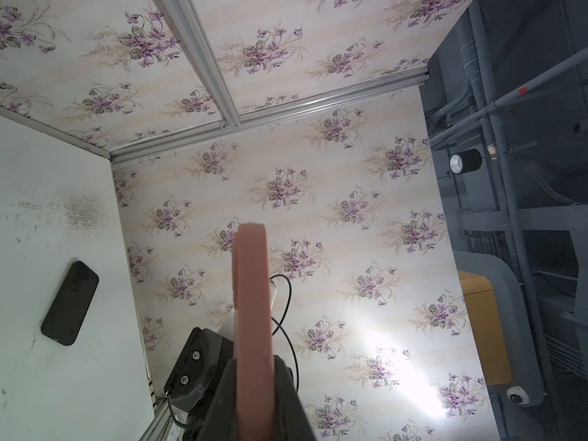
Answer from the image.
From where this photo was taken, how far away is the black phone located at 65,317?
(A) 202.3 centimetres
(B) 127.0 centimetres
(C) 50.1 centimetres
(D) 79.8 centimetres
C

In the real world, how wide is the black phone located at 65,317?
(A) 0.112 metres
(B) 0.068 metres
B

